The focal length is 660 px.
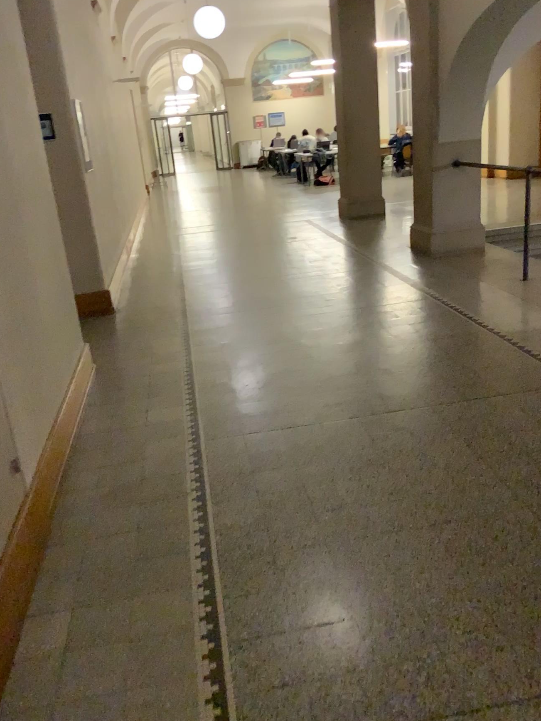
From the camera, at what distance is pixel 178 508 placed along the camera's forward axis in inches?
110

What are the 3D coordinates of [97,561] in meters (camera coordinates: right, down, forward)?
(-0.64, 0.74, 2.48)

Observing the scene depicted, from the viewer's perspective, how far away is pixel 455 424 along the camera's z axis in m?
3.25

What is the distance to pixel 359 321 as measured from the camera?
496 cm

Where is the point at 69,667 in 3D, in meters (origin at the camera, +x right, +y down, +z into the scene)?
(-0.60, 0.91, 2.00)

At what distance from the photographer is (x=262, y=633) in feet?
6.73

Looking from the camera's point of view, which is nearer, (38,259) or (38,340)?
(38,340)

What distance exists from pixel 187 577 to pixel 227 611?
251mm

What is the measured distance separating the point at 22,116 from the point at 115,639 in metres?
2.19

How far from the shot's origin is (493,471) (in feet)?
9.22

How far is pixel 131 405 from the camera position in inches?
152

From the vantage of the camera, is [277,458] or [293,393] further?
[293,393]

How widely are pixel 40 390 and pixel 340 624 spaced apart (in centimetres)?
173

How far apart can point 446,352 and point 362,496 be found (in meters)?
1.75

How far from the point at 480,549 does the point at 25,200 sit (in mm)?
2377

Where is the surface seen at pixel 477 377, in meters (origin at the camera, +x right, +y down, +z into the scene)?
(1.18, 0.10, 3.76)

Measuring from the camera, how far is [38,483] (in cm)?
279

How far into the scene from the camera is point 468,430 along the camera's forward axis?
125 inches

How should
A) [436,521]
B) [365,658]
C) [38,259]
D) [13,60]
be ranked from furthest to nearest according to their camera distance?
[38,259] → [13,60] → [436,521] → [365,658]

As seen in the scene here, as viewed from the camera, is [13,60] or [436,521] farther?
[13,60]

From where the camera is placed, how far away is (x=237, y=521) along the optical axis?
2.64 m

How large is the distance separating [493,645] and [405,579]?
363 mm

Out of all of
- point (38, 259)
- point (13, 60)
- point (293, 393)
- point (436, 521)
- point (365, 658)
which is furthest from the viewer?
point (293, 393)
